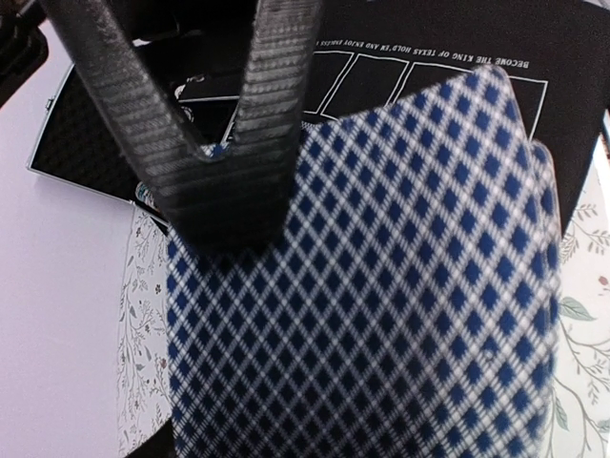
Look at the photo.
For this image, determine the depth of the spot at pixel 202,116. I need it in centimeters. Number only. 49.0
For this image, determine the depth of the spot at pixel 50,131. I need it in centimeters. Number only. 37.0
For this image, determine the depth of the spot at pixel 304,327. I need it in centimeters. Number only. 4.8
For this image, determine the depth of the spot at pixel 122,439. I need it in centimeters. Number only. 45.8
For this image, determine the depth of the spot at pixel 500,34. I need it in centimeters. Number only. 24.3
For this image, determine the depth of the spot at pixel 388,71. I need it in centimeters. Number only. 32.3
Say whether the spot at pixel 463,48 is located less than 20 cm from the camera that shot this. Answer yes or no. no
